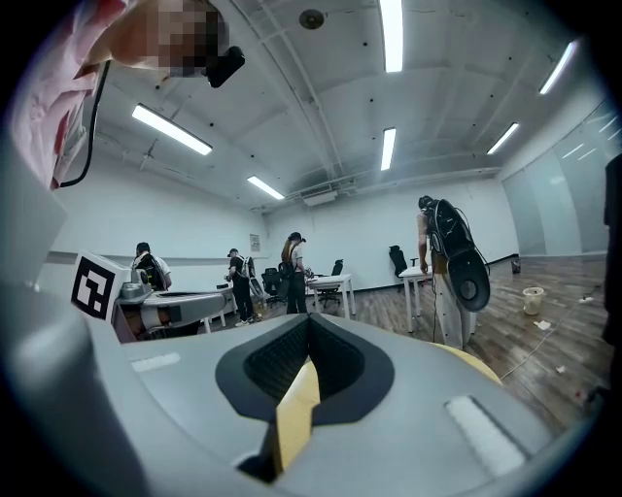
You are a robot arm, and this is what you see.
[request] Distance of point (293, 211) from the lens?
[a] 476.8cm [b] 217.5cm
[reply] [a]
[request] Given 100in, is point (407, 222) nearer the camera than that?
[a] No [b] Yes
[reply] [a]
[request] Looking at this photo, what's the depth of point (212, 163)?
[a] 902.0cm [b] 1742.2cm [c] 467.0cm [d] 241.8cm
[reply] [d]
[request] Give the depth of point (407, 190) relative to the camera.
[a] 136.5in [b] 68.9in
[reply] [a]
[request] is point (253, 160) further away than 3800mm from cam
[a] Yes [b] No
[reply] [b]
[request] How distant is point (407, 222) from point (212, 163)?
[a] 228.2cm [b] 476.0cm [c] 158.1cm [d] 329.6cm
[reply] [b]
